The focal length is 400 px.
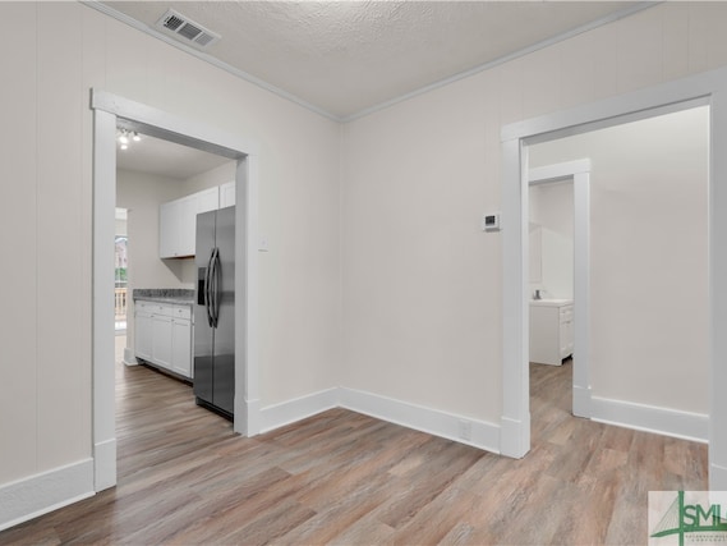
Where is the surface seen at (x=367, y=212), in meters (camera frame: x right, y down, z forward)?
(0.04, -0.55, 3.67)

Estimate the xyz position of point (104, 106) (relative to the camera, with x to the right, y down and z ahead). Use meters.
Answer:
(-1.46, -0.94, 2.28)

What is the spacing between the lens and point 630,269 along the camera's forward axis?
3.28m

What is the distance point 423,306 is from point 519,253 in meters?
0.90

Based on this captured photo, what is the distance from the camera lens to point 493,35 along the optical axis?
8.26 ft

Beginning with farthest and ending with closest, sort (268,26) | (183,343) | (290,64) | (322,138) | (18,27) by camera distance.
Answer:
(183,343) → (322,138) → (290,64) → (268,26) → (18,27)

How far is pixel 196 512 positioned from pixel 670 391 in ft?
11.1

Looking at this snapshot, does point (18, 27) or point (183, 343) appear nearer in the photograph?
point (18, 27)

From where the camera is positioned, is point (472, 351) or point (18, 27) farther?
point (472, 351)

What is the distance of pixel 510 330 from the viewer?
106 inches

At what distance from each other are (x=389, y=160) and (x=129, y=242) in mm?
4351

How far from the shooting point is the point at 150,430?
10.6 ft

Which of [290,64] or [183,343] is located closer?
[290,64]

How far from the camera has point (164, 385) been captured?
15.3 ft

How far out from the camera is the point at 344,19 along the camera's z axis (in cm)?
239

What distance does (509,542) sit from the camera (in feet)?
5.92

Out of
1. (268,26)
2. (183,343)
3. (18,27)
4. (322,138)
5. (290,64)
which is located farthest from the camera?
(183,343)

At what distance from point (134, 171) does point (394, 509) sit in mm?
5718

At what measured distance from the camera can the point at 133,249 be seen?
5.87m

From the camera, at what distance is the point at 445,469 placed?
8.21 feet

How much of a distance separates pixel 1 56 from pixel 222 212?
1.74 m

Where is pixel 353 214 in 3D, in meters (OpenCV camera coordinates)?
(-0.10, -0.56, 3.78)

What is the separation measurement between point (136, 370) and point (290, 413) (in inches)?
128
